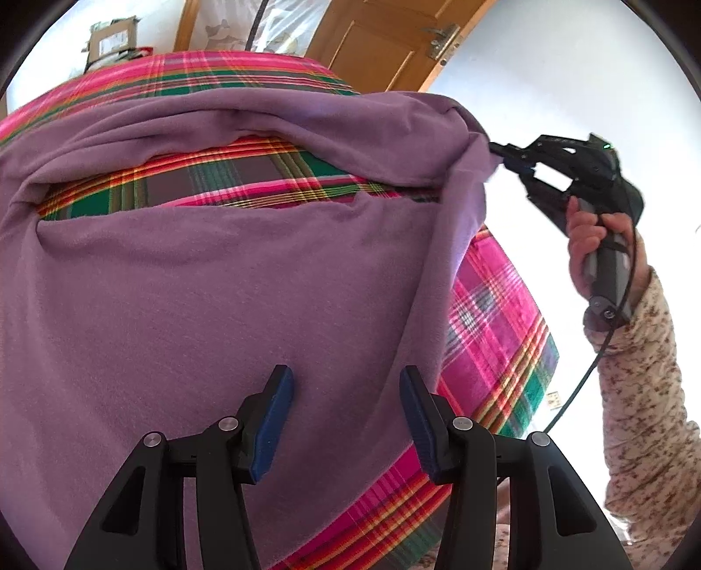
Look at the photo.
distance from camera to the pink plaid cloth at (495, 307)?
0.231 meters.
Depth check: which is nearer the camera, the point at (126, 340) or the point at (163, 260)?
The point at (126, 340).
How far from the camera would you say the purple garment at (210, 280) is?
0.129 meters.
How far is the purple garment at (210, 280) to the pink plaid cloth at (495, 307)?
0.236 meters.
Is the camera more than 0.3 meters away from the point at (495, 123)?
Yes.
